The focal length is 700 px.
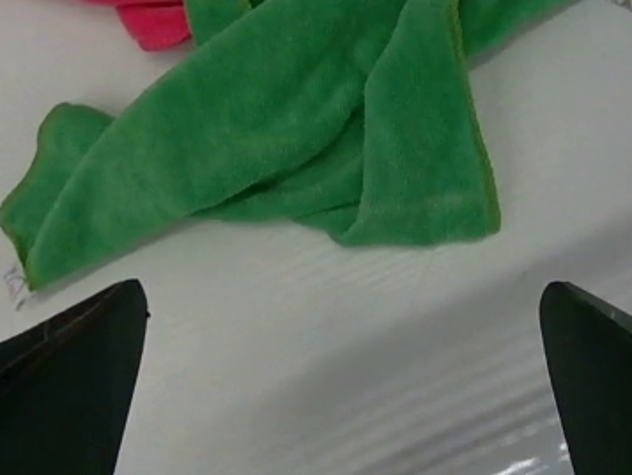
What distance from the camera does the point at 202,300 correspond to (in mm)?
312

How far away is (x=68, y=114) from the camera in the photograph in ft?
0.986

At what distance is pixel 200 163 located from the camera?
0.915ft

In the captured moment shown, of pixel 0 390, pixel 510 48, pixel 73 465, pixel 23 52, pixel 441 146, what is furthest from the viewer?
pixel 23 52

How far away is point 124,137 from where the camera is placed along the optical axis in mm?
279

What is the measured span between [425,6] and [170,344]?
0.589 ft

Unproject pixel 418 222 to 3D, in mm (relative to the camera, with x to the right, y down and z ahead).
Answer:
(42, -6, 283)

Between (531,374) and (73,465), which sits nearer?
(73,465)

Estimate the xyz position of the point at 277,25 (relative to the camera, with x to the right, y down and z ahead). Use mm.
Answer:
(-15, -85, 277)

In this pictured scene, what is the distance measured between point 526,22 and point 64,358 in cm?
25.7

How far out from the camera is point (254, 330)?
0.308 metres

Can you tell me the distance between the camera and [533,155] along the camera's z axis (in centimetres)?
29.5

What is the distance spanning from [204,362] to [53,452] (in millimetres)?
207

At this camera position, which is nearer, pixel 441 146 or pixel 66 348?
pixel 66 348

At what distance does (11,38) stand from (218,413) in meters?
0.199

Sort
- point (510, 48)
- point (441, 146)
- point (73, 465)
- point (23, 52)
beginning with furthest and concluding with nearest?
point (23, 52) > point (510, 48) > point (441, 146) > point (73, 465)

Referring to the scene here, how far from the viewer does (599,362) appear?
115mm

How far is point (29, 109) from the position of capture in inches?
12.87

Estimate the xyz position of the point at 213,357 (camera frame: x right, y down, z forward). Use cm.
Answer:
(-4.5, 5.2, 31.0)

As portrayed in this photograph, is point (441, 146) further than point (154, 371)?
No

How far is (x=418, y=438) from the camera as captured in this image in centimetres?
29.6

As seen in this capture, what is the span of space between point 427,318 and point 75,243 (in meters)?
0.152

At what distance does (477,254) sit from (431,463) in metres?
0.091
